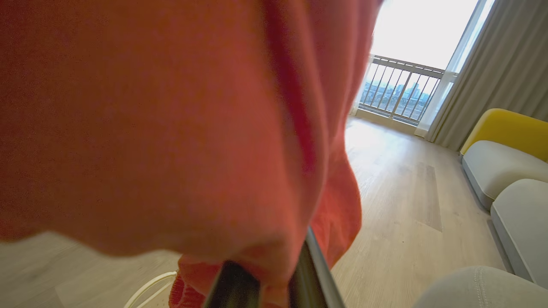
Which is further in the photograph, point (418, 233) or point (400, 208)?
point (400, 208)

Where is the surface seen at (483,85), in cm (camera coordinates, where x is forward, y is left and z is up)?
(258.0, -266.7, 86.2)

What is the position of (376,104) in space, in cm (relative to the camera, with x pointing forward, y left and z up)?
(338.9, -164.9, 78.7)

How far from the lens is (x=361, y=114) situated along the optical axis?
3.415 m

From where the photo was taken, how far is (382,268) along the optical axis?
767 mm

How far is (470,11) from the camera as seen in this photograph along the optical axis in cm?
255.5

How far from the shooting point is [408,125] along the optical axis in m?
3.110

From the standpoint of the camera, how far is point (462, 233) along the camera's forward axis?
1084 mm

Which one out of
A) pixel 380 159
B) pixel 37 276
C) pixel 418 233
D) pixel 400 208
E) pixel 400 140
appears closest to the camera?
pixel 37 276

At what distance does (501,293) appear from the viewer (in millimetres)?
322

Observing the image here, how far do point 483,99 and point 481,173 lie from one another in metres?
1.732

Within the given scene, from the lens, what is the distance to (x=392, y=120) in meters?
3.206

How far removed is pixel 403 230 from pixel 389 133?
2132 mm

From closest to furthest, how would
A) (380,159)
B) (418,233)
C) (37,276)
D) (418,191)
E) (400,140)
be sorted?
(37,276) → (418,233) → (418,191) → (380,159) → (400,140)

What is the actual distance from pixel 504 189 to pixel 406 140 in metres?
1.498

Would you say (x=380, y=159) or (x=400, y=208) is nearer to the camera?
(x=400, y=208)

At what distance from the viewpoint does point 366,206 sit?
111.5 cm

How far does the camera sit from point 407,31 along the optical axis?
116.38 inches

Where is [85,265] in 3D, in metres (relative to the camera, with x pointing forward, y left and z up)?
(0.553, 0.506, -0.300)

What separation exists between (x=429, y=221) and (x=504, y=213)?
16.44 inches

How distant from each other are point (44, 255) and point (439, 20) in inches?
163.56

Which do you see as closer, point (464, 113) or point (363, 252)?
point (363, 252)

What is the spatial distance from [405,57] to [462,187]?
221.2 centimetres
